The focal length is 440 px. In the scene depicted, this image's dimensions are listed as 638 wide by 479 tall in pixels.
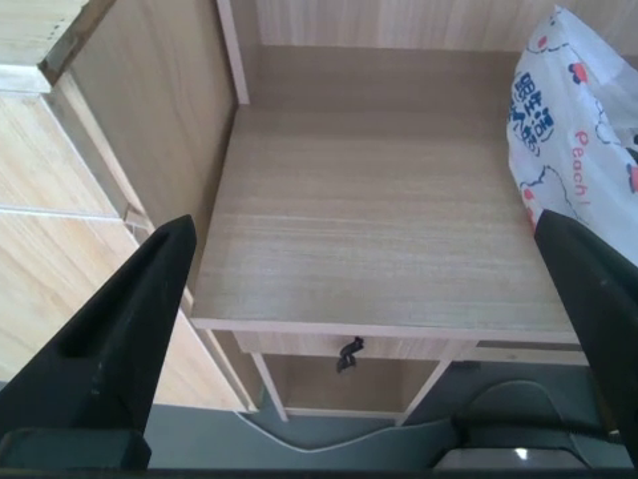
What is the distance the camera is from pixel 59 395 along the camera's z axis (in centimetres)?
7.3

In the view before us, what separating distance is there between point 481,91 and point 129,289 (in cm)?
63.9

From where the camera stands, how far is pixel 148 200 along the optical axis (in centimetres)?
39.6

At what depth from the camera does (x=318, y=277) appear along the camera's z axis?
0.463 meters

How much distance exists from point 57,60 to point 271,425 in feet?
3.052

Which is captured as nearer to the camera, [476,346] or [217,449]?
[476,346]

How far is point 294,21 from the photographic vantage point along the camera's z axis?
656 mm

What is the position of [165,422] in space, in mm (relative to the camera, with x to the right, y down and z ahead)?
(-361, 428, 1032)

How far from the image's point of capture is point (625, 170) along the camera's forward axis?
0.380m

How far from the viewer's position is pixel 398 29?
0.660 metres

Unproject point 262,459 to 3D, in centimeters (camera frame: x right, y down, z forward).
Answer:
(-12.9, 49.5, 99.0)

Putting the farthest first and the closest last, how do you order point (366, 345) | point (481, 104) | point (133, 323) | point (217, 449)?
point (217, 449)
point (481, 104)
point (366, 345)
point (133, 323)

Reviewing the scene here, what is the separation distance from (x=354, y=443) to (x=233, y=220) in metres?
0.720

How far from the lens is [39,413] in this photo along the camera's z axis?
2.77 inches

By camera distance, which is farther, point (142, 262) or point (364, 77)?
point (364, 77)

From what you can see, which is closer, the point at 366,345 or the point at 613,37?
the point at 366,345

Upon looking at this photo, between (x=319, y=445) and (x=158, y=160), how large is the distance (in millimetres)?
814

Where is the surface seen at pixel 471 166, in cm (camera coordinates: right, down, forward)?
(18.6, -8.9, 55.1)

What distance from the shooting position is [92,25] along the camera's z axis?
297 mm

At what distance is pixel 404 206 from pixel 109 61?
328 millimetres

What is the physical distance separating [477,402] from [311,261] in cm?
78.6

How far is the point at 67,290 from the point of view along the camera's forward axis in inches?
20.10

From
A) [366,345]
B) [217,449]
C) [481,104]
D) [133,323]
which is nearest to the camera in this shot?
[133,323]
